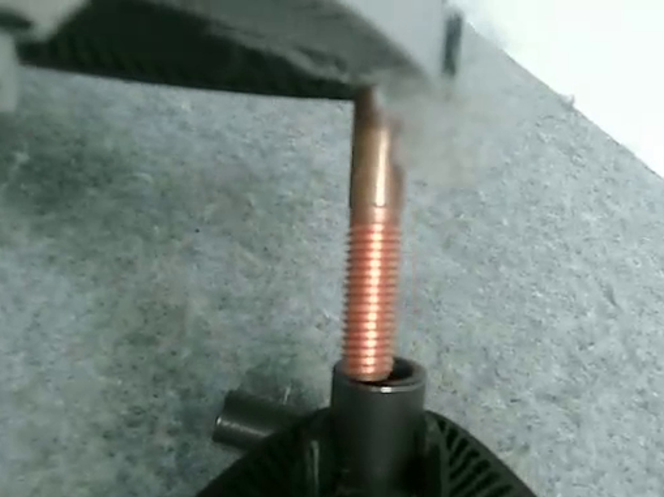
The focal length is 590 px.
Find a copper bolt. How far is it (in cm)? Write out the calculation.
Pixel: (375, 172)
Endpoints: (368, 380), (380, 108)
Size in pixels = √((380 − 368)² + (380 − 108)²) = 272 px
Physical size ≈ 5.3 cm
Depth = focal length × physical size ÷ size in pixels = 590 × 5.3 ÷ 272 = 11.5 cm
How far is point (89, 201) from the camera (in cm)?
23.1
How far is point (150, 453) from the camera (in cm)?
18.0
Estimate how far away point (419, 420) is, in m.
0.123
